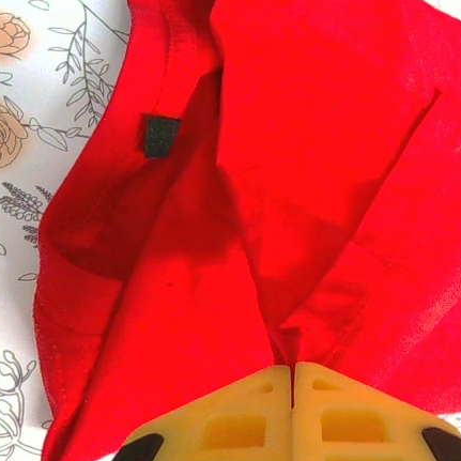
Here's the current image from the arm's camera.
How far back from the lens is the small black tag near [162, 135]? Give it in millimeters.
The camera is 171 millimeters from the small black tag near [162, 135].
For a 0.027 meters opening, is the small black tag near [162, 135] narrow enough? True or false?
True.
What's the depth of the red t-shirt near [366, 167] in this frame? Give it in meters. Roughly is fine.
Approximately 0.21 meters.
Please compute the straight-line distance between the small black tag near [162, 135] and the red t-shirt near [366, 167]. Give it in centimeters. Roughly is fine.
They're about 10 centimeters apart.
